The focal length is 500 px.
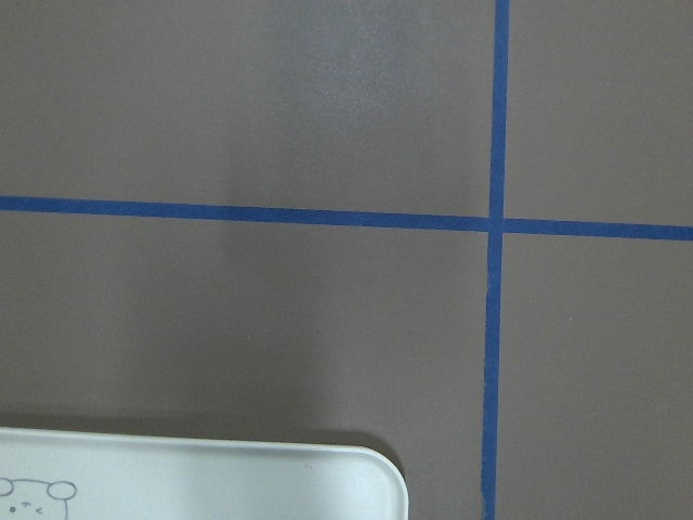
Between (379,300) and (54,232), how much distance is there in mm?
227

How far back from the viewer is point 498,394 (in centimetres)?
34.0

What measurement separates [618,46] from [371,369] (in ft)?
0.94

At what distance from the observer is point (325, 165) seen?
1.132ft

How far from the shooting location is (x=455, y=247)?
344 millimetres

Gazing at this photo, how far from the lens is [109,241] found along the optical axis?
341mm

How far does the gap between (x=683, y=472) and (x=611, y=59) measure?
11.46 inches

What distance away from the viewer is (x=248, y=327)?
1.115ft

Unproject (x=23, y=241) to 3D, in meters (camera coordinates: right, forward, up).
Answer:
(-0.221, 0.340, 0.012)

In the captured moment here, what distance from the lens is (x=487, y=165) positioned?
0.35m

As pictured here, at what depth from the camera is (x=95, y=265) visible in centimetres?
34.0

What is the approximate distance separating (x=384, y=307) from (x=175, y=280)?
0.14 meters

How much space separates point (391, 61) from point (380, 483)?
0.29 m

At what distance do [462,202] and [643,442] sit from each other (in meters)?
0.21

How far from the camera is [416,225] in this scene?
0.34 metres

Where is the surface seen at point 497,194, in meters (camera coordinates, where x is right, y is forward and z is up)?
(0.104, 0.345, 0.044)

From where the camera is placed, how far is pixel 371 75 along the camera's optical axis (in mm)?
348

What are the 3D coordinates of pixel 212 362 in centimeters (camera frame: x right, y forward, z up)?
(-9.1, 33.9, -7.1)
